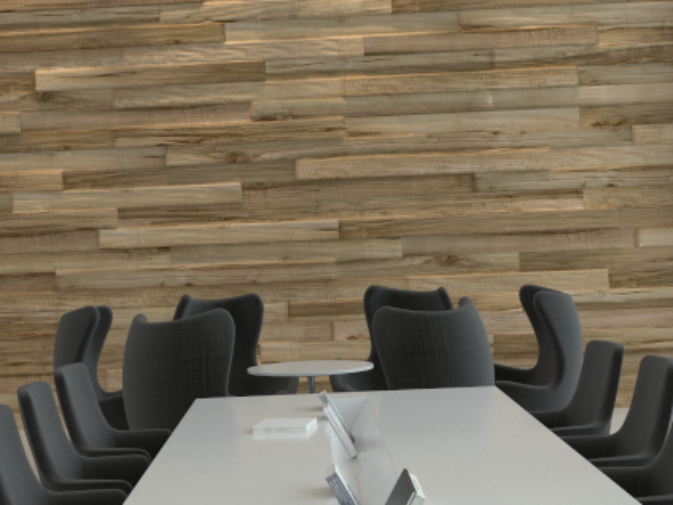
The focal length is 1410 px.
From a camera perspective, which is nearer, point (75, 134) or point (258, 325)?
point (258, 325)

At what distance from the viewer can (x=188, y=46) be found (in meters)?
11.8

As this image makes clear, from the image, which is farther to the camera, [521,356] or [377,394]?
[521,356]

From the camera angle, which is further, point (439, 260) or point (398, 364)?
point (439, 260)

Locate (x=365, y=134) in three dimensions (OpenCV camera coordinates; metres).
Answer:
(0.24, -0.98, 11.78)

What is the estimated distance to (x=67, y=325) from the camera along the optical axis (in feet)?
28.5

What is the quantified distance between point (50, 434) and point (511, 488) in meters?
2.22

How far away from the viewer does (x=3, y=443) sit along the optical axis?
4936mm

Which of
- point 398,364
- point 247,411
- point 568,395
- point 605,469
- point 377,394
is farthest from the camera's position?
point 568,395

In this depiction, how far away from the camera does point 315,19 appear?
11778mm

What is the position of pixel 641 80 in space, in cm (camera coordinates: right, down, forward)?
(253, -142, 1172)

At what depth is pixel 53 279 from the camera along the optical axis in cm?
1185

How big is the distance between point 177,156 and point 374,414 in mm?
6020

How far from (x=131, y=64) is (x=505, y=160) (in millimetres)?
3223

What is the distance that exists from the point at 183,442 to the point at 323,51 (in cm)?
668

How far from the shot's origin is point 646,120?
11.7 meters

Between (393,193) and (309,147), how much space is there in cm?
80

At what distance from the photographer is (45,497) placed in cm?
511

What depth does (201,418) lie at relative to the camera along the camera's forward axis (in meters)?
6.28

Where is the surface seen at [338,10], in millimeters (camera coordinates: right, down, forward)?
(12, -2015, 11742)

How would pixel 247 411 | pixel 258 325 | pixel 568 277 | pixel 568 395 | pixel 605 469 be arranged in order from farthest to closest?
1. pixel 568 277
2. pixel 258 325
3. pixel 568 395
4. pixel 247 411
5. pixel 605 469

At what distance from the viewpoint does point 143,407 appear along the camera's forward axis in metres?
7.61

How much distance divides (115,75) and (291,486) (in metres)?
7.83
